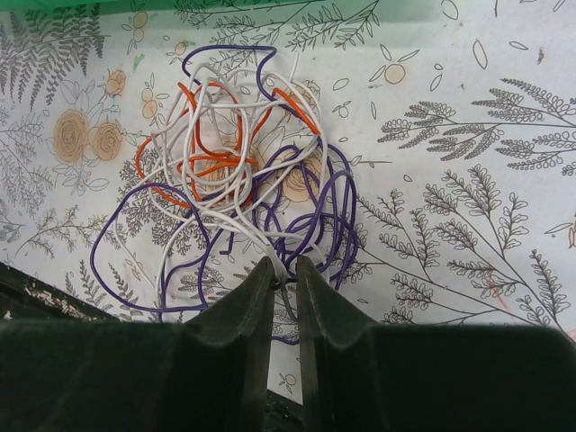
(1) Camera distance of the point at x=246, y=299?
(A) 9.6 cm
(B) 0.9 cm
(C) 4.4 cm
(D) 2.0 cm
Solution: A
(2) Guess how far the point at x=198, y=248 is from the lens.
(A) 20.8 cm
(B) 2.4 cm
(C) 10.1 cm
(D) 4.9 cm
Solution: A
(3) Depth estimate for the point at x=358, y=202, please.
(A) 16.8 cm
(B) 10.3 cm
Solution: A
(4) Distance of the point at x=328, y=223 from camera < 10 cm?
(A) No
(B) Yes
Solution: A
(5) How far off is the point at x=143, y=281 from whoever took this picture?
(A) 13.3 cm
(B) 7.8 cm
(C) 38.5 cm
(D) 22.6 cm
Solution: D
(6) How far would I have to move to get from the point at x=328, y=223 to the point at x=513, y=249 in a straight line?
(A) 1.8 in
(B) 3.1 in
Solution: B
